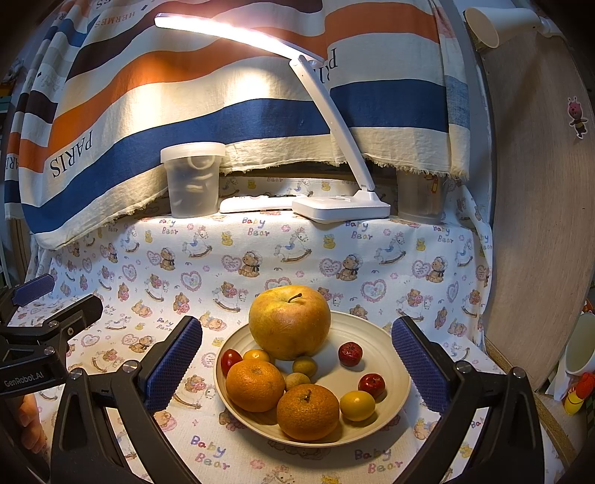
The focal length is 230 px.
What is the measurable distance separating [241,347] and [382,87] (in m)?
0.35

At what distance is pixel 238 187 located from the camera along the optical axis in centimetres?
39.5

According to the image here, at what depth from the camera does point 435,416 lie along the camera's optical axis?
0.15 metres

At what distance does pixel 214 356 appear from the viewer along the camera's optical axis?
0.24m

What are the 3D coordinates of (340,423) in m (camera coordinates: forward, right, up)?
(0.153, 0.037, -0.148)

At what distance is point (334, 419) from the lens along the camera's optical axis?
13.4 cm

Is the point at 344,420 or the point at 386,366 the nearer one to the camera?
the point at 344,420

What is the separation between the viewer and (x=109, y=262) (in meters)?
0.32

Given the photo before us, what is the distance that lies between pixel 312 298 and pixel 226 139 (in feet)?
0.92

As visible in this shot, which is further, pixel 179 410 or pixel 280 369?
pixel 280 369

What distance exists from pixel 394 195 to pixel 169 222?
1.134 ft

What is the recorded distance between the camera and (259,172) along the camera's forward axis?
0.39 m

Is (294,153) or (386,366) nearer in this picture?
(386,366)

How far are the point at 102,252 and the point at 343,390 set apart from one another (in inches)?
17.48

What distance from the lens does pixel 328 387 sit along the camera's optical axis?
7.69 inches

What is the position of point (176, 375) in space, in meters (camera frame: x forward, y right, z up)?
(0.071, -0.047, -0.048)

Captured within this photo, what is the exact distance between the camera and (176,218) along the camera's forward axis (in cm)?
30.2
